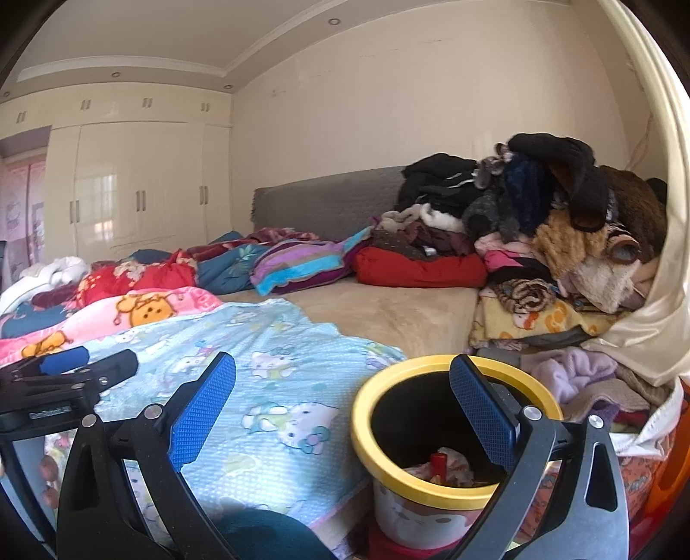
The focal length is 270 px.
camera range gap the point at (293,112) over the yellow-rimmed round plastic trash bin at (435,495) (meters) = 2.06
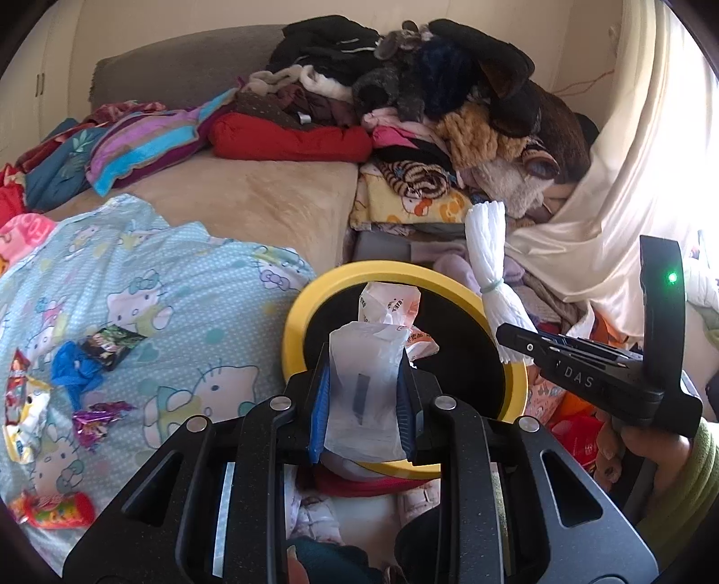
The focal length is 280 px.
camera range gap the yellow-rimmed black bin at (296,314) over the knotted white plastic bag at (366,386) (meters) = 0.17
